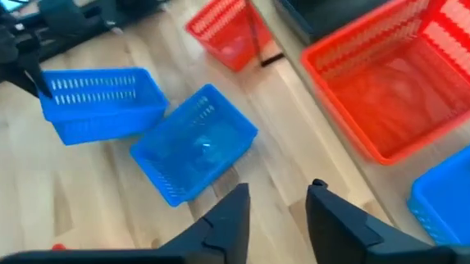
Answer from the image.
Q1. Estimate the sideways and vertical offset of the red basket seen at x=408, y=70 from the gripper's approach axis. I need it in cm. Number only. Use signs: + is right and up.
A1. (14.3, 3.7)

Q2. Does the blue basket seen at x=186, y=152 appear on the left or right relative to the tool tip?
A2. left

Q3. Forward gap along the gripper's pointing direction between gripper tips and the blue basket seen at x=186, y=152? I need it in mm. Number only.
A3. 295

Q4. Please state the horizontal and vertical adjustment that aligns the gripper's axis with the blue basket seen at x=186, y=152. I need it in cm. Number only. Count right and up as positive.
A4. (-11.7, -9.7)

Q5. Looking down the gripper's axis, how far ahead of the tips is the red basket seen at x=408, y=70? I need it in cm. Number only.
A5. 17.6

